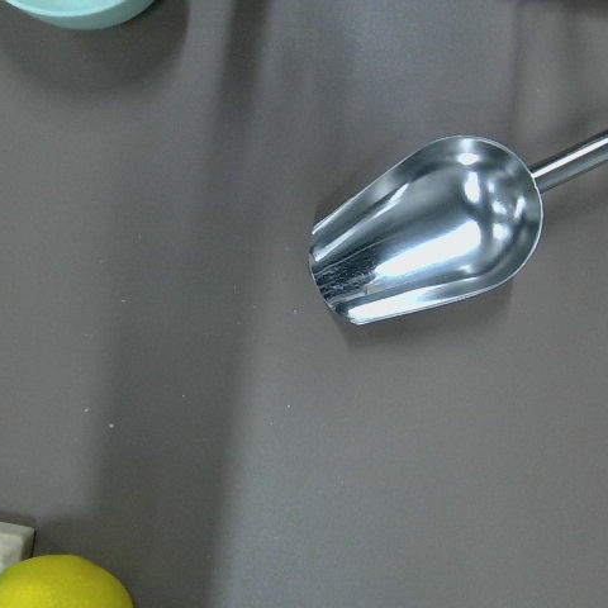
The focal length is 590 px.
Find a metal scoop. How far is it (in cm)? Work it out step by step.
Pixel: (446, 224)
Opposite edges: (456, 136), (532, 250)
Size in pixels = √((532 − 456)² + (250 − 136)²) = 137 px
Physical size ≈ 8.4 cm
Depth = focal length × physical size ÷ size in pixels = 590 × 8.4 ÷ 137 = 36.2 cm
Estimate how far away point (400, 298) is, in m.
0.373
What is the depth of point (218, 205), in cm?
39.7
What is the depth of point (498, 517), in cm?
39.2
